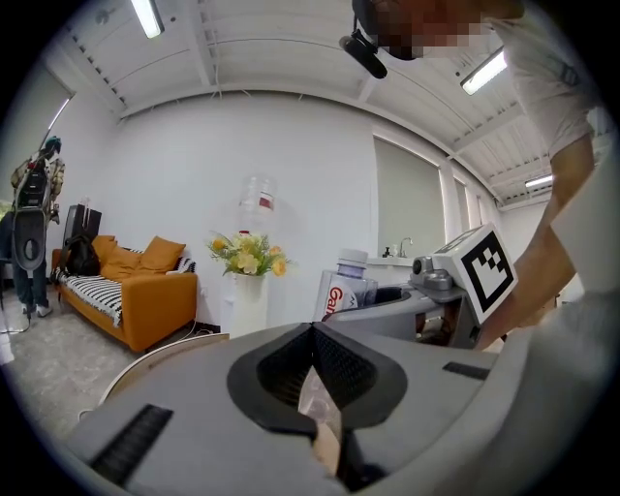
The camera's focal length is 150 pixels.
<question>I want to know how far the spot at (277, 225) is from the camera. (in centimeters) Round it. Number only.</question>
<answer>124</answer>
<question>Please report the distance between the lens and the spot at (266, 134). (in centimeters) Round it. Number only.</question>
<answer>129</answer>
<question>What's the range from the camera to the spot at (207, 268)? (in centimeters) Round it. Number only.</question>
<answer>111</answer>
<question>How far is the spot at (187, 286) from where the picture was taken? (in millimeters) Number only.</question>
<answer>945</answer>
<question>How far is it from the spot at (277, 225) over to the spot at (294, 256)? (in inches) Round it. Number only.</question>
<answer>12</answer>
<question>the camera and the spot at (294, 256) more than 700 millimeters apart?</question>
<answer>Yes.</answer>
